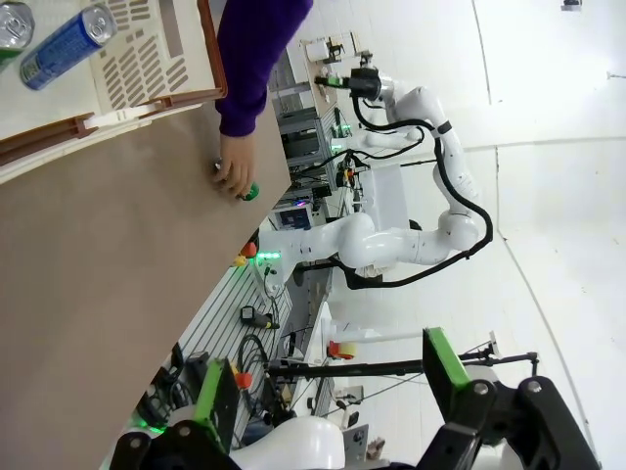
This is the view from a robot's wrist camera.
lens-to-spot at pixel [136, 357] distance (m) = 0.40
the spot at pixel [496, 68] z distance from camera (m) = 2.73
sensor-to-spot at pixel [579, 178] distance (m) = 2.95
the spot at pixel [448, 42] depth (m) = 2.76
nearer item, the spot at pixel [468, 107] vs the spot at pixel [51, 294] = spot at pixel [51, 294]
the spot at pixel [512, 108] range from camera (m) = 2.88
